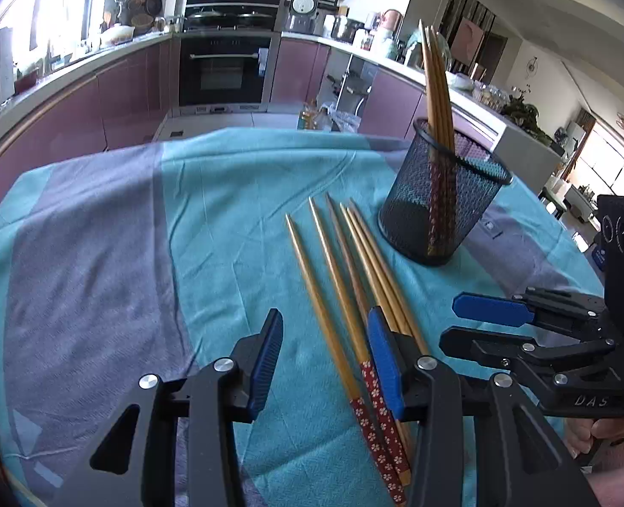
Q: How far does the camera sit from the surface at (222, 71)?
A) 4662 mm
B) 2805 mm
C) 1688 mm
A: C
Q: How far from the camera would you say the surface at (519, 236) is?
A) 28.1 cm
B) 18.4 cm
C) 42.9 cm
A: A
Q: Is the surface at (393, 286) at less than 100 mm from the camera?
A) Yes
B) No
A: B
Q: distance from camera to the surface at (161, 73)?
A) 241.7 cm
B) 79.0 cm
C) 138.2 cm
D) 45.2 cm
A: C
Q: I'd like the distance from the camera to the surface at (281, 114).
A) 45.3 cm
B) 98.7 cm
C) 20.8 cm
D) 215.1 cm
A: D
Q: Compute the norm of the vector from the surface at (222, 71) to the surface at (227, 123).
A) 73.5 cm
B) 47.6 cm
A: B
